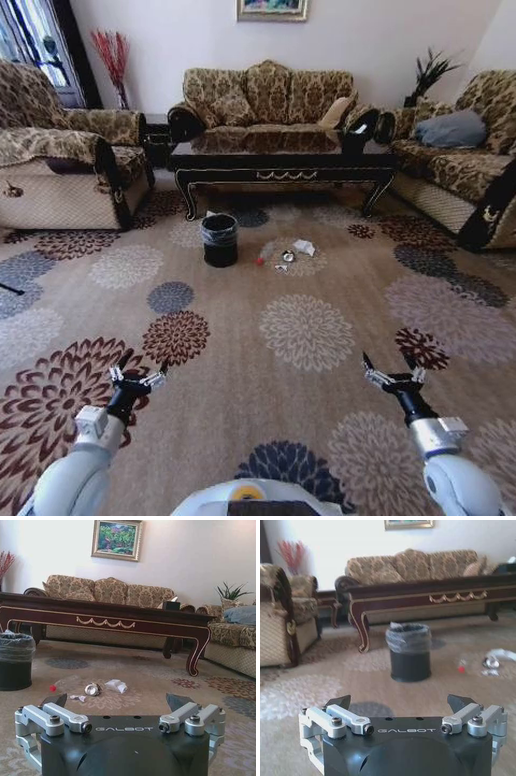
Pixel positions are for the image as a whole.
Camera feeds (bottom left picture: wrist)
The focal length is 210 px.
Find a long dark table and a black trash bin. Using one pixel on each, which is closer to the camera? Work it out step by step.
Long dark table: pixel (98, 616), depth ≈ 161.2 cm
Black trash bin: pixel (8, 661), depth ≈ 101.7 cm
Depths: 101.7 < 161.2
Closer to the camera: black trash bin
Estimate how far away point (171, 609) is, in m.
1.787
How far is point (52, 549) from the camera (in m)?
3.479
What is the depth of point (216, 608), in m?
2.462
